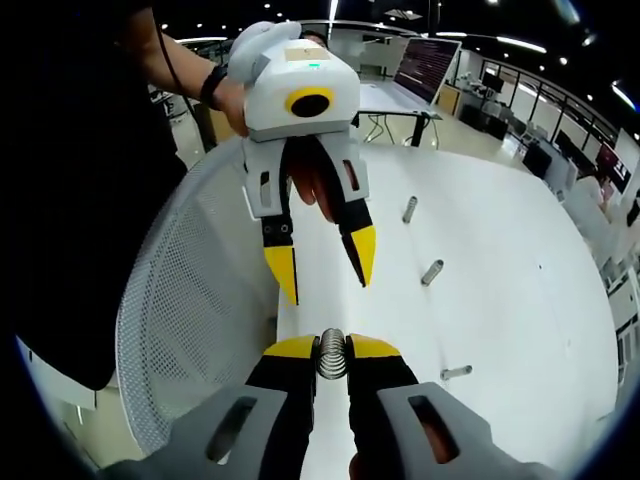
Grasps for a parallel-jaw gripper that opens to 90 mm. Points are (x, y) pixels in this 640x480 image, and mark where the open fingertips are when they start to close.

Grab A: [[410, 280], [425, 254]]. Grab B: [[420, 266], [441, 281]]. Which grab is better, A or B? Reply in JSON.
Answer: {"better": "B", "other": "slips"}

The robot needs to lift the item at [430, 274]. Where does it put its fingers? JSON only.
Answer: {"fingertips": [[430, 259], [432, 291]]}

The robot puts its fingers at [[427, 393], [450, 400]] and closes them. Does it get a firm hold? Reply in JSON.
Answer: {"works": false, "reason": "misses"}

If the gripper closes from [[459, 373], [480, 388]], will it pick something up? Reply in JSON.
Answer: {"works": false, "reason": "finger_hits_object"}

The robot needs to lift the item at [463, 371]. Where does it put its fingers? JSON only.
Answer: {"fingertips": [[441, 369], [468, 374]]}

